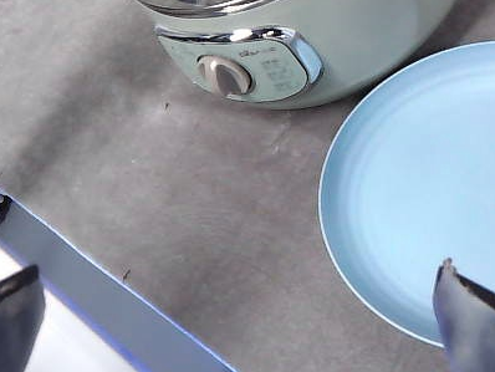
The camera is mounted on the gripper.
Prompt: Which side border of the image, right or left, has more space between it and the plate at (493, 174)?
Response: left

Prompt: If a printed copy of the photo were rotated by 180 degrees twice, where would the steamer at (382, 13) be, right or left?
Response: right

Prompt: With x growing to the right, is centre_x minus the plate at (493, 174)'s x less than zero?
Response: yes

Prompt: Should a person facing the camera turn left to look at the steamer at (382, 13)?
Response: yes

